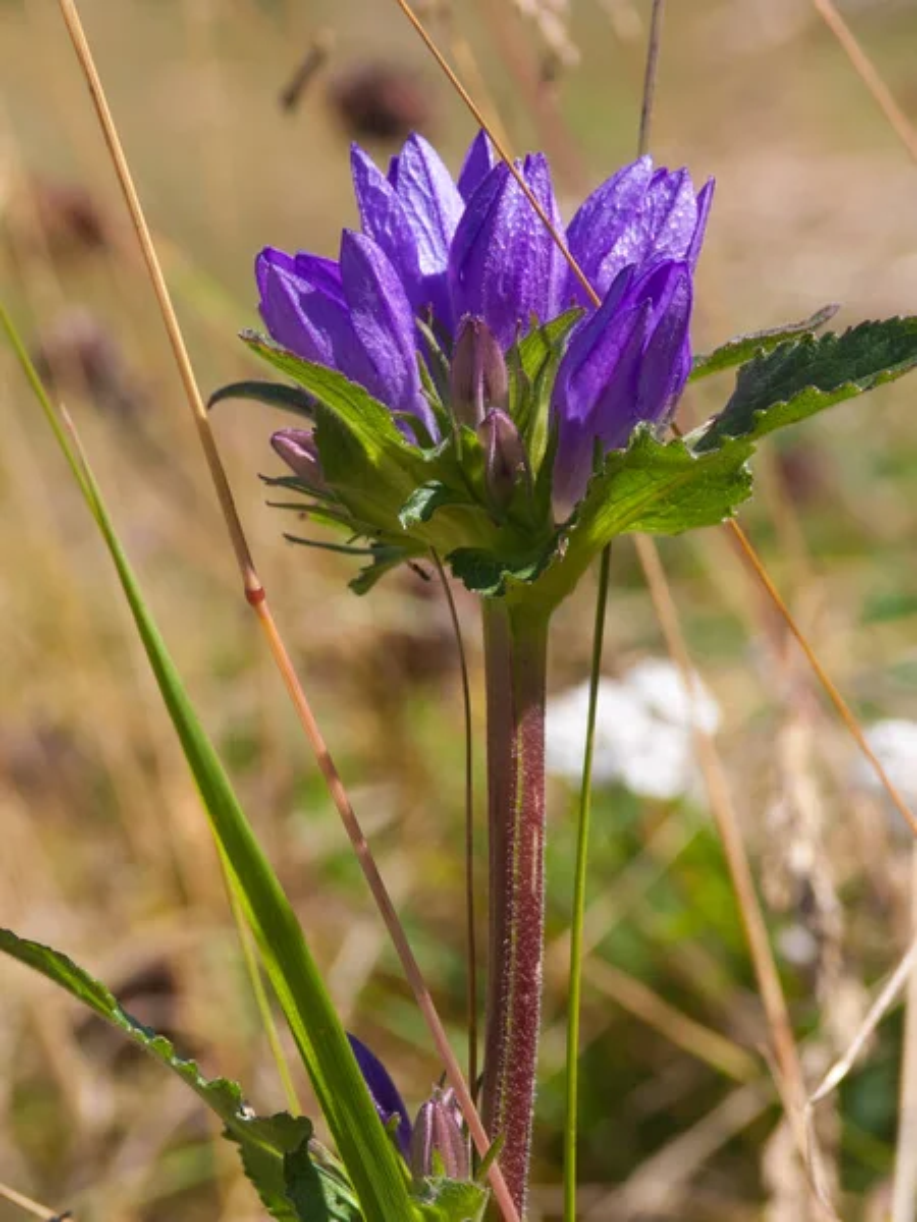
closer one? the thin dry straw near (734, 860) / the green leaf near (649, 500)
green leaf
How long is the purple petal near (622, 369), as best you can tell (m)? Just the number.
0.023
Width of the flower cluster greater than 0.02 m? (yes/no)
yes
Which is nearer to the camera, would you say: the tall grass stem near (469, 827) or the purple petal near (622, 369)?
purple petal
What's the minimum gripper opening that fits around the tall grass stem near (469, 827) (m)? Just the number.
0.001
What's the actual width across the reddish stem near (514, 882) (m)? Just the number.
0.004
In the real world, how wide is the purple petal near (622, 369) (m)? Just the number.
0.010
